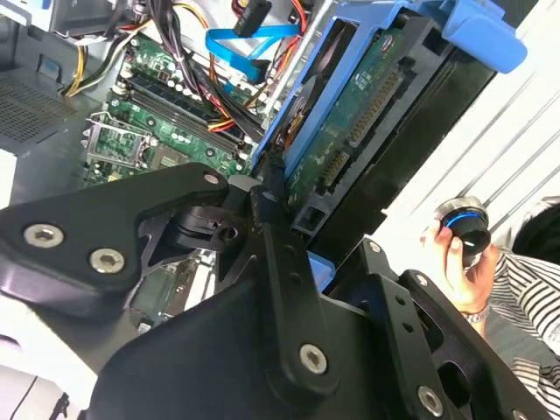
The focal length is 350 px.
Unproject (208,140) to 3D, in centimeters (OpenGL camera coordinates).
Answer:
(-8.1, 7.9, -40.2)

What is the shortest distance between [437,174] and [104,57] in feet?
1.364

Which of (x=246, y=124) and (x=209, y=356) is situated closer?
(x=209, y=356)

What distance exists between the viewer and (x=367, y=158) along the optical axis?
10.7 cm

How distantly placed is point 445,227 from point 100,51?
1.501 ft

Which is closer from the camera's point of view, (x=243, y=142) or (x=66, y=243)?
(x=66, y=243)

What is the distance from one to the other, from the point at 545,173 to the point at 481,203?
0.271ft

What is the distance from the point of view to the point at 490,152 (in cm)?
42.7

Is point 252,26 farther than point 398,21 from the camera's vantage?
Yes

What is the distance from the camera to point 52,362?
62mm

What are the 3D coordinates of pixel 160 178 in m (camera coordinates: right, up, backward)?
(-0.033, 0.008, -0.096)

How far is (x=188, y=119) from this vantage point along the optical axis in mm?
385

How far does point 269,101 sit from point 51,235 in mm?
215

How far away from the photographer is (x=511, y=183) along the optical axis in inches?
17.65

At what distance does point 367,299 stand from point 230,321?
0.044m

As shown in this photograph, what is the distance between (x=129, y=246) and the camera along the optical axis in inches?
2.78

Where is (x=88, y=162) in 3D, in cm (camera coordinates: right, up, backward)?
(-23.7, 5.8, -43.2)

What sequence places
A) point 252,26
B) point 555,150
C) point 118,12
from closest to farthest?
point 252,26
point 118,12
point 555,150

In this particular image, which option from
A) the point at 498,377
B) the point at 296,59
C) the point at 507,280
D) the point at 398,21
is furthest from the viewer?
the point at 507,280

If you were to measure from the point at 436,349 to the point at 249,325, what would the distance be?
63 mm

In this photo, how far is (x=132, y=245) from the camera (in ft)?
0.234

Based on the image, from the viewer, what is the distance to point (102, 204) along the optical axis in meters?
0.077

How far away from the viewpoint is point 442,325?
10.2 centimetres
